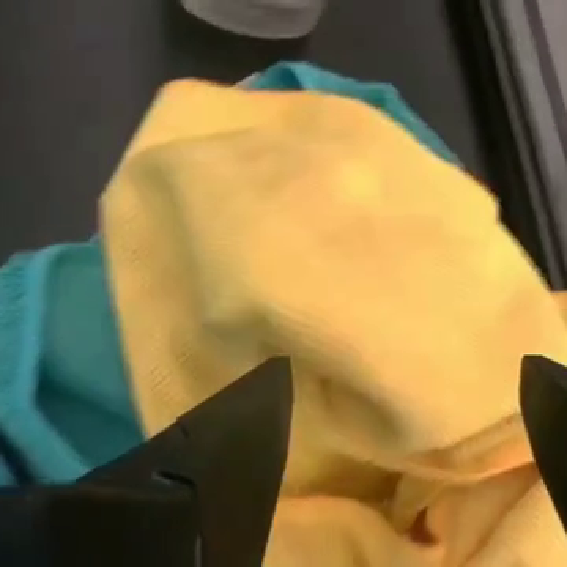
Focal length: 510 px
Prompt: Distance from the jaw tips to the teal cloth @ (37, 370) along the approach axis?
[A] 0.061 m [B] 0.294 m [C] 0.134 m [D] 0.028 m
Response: [D]

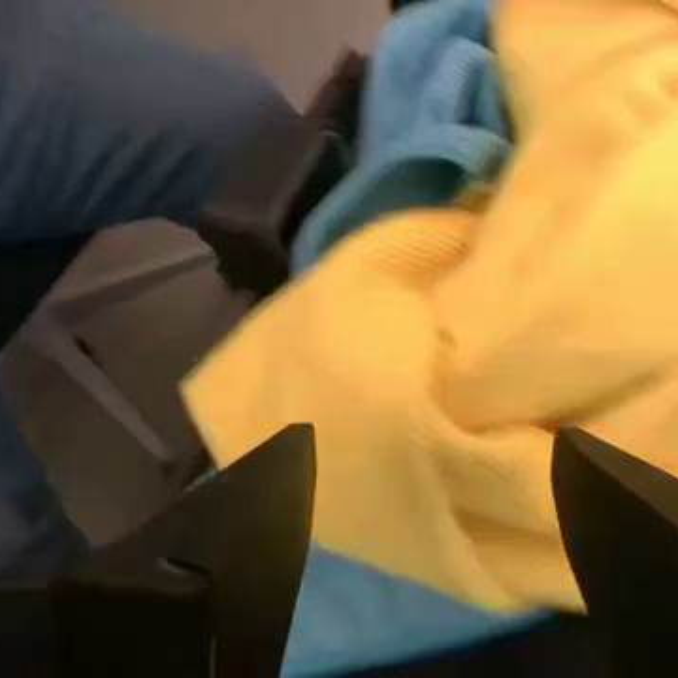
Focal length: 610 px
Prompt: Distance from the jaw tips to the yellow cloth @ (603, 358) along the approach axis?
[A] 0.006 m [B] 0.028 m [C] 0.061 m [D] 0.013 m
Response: [B]

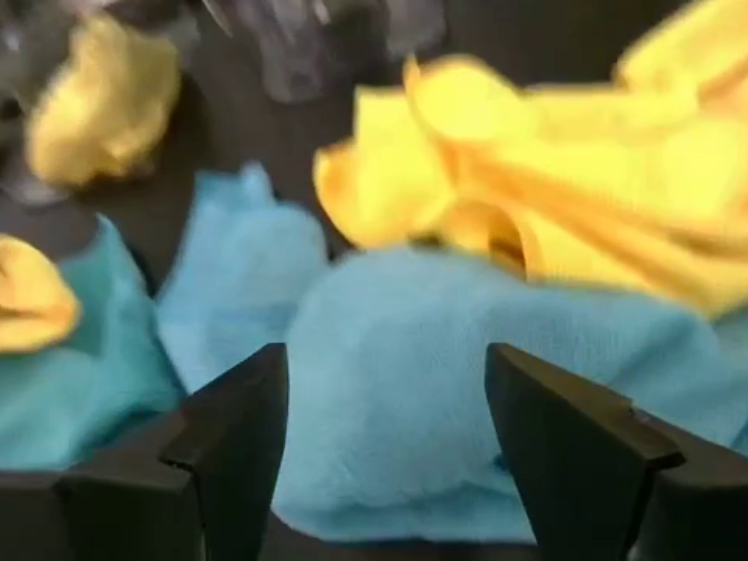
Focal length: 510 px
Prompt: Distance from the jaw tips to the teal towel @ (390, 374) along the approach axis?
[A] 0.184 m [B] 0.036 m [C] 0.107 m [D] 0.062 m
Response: [B]

